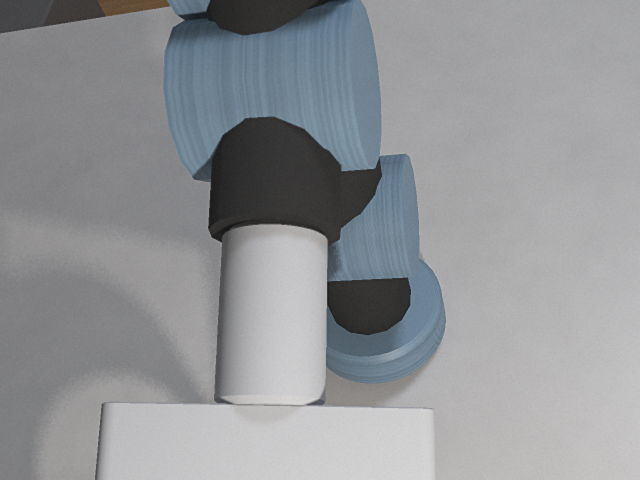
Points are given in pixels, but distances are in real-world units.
Q: distance between the spot at pixel (260, 25) and the spot at pixel (364, 81)? Tell me briefly.
approx 5 cm
What's the depth of the spot at pixel (155, 50) in this frame? Tell me briefly.
It's about 92 cm away.
Hey, which is nearer the camera, the spot at pixel (252, 333) or the spot at pixel (100, 346)? Tell me briefly.
The spot at pixel (252, 333).
Estimate depth: the spot at pixel (359, 354). Tell me briefly.
57 cm, roughly.
Tell me the distance between the spot at pixel (252, 333) and the spot at pixel (106, 476). Tell me briefly.
I'd say 8 cm.
does the spot at pixel (106, 476) sit closer to the lens than the spot at pixel (364, 81) does
Yes
what's the real distance the spot at pixel (155, 50) to the spot at pixel (359, 354)
Tell me briefly.
Looks like 49 cm.
how far away is the spot at pixel (260, 25) from the camera in this shot
Tell me briefly.
That's 36 cm.
